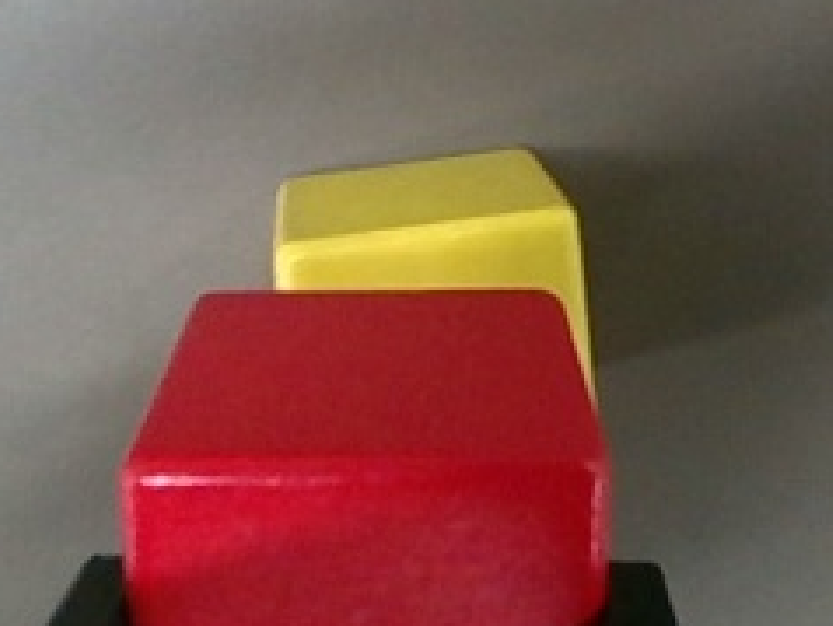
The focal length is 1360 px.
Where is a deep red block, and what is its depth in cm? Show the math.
Pixel: (362, 564)
Opposite edges: (124, 575), (607, 575)
Size in the image = 607 - 124 = 483 px
Actual size: about 5.2 cm
Depth = focal length * actual size / size in the image = 1360 * 5.2 / 483 = 14.6 cm
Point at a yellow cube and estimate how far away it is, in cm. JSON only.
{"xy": [432, 253], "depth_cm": 21.9}
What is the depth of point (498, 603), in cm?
14.5
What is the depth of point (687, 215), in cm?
27.2
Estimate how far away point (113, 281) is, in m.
0.26
